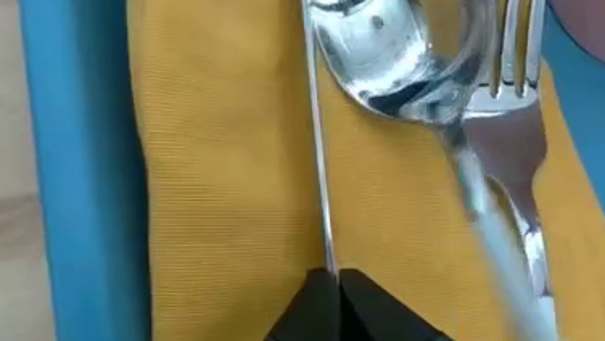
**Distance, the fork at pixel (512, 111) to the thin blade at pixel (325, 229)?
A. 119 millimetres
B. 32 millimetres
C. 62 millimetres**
C

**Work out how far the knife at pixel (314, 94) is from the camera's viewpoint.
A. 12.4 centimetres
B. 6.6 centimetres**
A

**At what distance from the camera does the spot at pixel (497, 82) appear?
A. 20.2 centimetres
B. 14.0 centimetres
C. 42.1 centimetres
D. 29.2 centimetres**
B

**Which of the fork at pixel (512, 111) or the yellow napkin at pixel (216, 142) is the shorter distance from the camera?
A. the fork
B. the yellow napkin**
B

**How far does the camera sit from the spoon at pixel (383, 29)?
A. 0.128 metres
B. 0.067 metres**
A

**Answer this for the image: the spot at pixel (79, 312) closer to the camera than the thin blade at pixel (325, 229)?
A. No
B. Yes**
B

